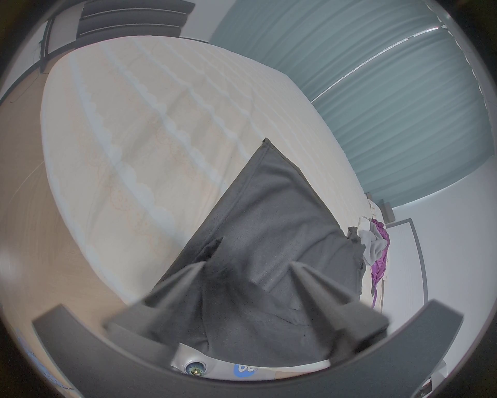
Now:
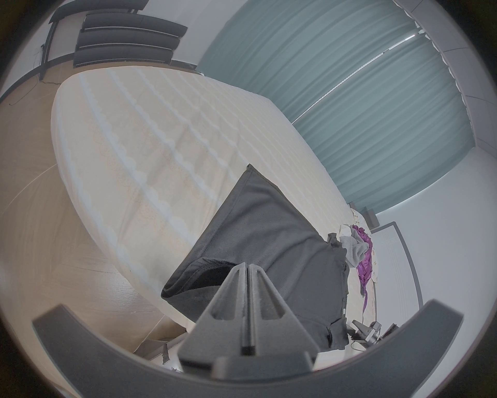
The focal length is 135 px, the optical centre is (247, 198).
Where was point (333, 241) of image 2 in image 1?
[354, 237]
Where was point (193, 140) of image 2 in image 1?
[193, 105]
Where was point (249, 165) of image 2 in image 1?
[266, 140]
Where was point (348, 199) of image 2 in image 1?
[365, 188]
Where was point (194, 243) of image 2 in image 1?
[185, 244]
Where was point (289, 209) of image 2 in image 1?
[312, 197]
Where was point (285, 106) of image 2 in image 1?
[303, 84]
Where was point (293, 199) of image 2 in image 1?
[315, 185]
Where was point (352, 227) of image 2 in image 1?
[371, 221]
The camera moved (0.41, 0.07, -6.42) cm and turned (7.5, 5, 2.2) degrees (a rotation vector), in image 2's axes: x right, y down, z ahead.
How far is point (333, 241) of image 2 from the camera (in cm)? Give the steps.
Same point in image 1: (354, 237)
Lens distortion: too large to triangulate
Depth ≈ 46.4 cm
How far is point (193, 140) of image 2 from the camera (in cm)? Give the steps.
Same point in image 1: (193, 105)
Lens distortion: too large to triangulate
Depth ≈ 24.7 cm
